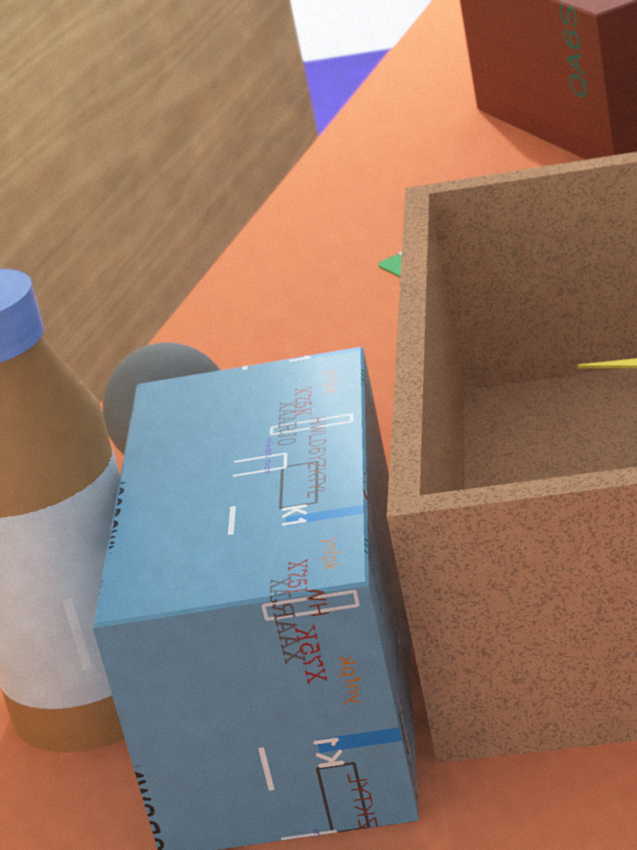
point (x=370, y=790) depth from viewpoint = 20.1 inches
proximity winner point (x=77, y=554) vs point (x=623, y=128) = point (x=77, y=554)
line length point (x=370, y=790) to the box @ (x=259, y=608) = 2.3 inches
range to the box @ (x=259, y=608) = 19.1 inches
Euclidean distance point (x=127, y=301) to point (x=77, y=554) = 36.5 inches
